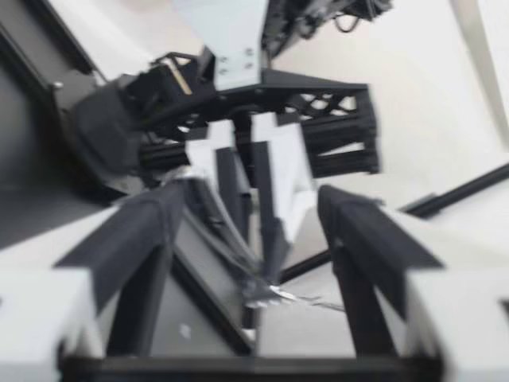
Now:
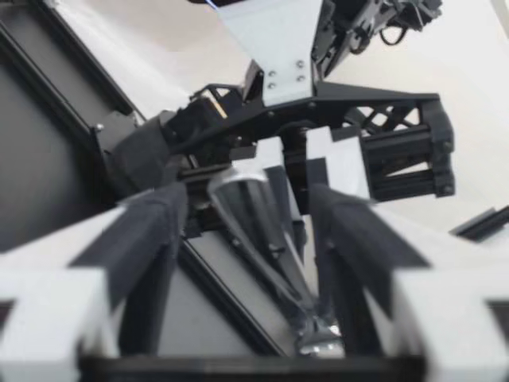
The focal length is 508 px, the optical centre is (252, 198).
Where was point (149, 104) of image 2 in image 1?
[108, 62]
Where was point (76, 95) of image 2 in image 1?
[36, 50]
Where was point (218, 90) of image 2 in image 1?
[177, 59]
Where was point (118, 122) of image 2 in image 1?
[77, 80]
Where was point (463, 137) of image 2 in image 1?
[410, 121]
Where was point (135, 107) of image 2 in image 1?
[95, 66]
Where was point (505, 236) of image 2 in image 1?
[439, 217]
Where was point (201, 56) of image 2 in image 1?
[165, 20]
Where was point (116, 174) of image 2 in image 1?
[72, 133]
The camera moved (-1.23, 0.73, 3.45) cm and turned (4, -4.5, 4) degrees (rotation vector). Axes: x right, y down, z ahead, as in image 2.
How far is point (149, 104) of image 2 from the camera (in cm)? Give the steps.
In image 1: (108, 62)
Lens distortion: small
With the camera's turn undone = (108, 62) rotated by (-4, 4.5, -4) degrees = (145, 110)
Disparity in y = 110 − 104 = 6 px, too small to triangulate
Estimated depth ≈ 84.7 cm
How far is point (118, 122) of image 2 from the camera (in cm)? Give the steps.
In image 1: (77, 80)
Lens distortion: small
With the camera's turn undone = (77, 80) rotated by (-4, 4.5, -4) degrees = (116, 130)
Disparity in y = 130 − 122 = 8 px, too small to triangulate
Estimated depth ≈ 69.3 cm
